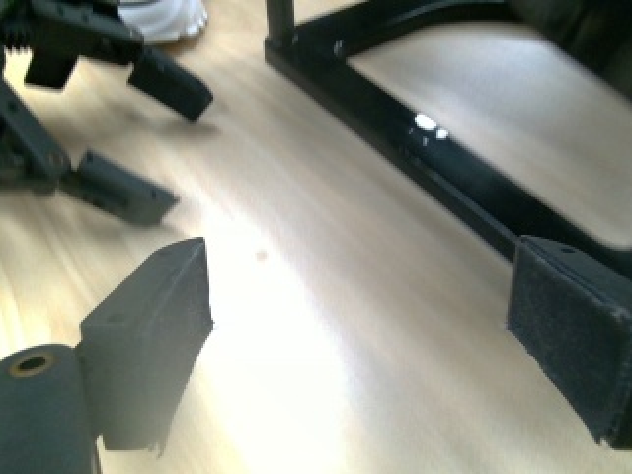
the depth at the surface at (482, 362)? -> 15 centimeters
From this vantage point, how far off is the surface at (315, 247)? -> 19 centimeters
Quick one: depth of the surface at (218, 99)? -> 25 centimeters
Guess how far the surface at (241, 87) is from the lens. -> 26 centimeters
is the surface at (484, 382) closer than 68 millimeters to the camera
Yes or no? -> No
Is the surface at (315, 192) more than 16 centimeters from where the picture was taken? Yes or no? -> Yes
